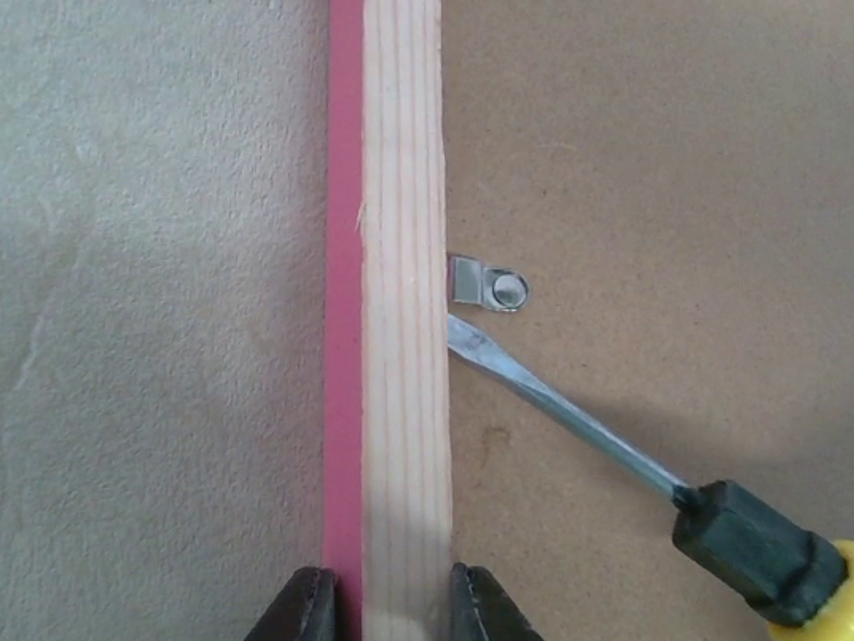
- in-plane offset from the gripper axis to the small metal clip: 16 millimeters to the right, then 40 millimeters up.
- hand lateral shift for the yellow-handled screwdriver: 58 millimeters to the right.
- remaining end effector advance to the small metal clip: 35 millimeters.
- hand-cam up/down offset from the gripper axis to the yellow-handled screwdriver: 10 millimeters up.
